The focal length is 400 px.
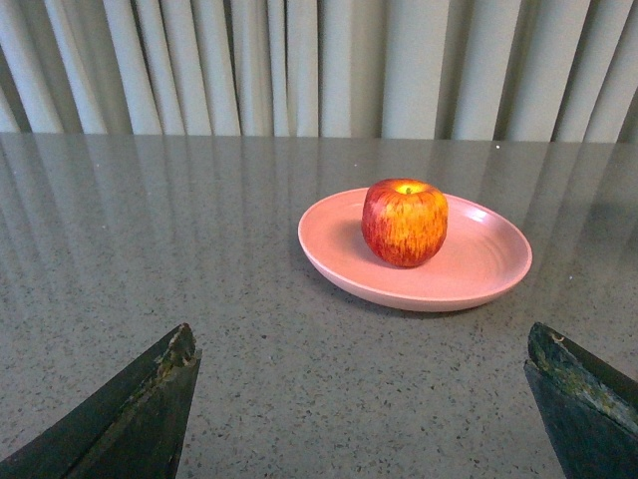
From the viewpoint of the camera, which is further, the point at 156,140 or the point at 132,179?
the point at 156,140

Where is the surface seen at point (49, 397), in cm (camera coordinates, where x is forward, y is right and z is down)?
(22.3, -15.2, 8.6)

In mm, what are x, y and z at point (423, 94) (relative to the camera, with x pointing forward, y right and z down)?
(681, 179, -259)

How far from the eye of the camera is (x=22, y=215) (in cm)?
42.7

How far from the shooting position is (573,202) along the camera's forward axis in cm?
48.6

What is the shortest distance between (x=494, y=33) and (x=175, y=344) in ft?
2.368

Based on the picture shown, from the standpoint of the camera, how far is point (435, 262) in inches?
13.56

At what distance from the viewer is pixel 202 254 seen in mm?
360

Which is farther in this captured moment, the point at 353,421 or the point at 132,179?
the point at 132,179

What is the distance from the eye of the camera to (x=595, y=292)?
1.051 feet

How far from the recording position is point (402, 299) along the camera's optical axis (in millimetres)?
265

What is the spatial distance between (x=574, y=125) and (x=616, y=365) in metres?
0.597

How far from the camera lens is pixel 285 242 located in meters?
0.381

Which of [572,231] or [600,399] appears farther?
[572,231]

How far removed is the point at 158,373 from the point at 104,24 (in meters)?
0.753

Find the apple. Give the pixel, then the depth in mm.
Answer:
(404, 223), 299 mm

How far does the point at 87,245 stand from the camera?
0.371 metres

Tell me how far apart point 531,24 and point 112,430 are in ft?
2.625
